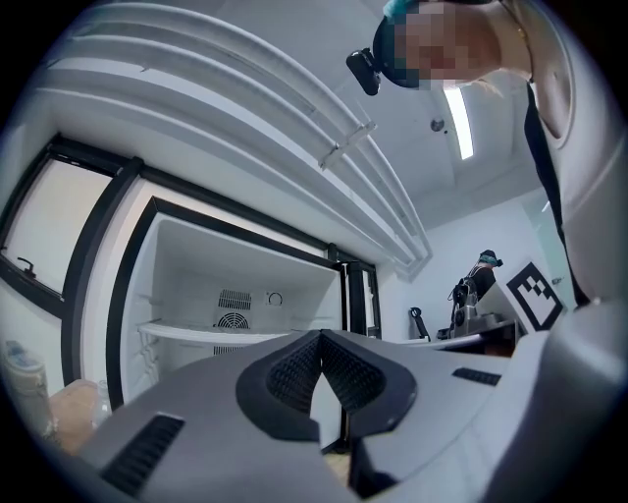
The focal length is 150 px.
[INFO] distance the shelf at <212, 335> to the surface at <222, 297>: 158 mm
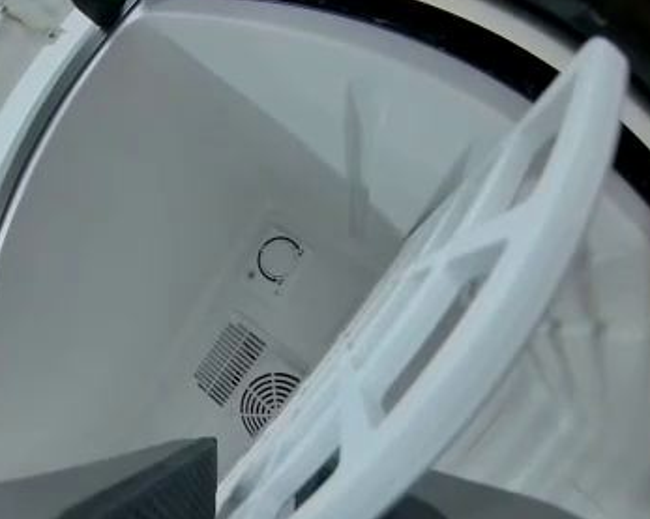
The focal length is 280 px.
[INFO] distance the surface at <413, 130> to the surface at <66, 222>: 157 mm
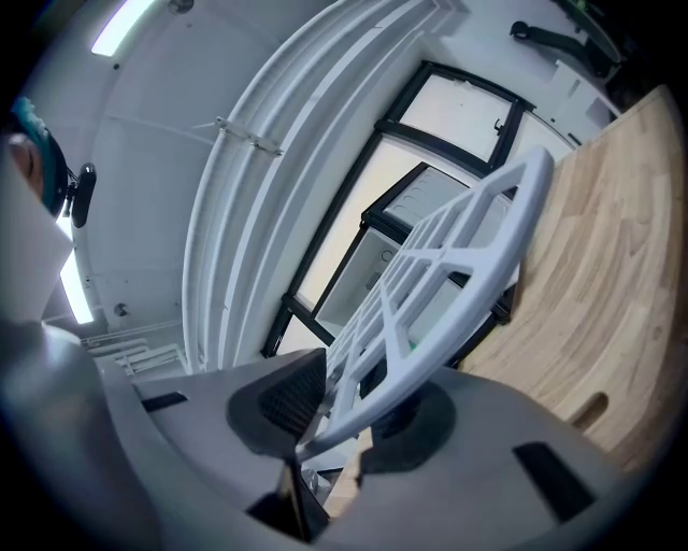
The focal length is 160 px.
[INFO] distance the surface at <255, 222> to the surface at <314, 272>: 626 mm
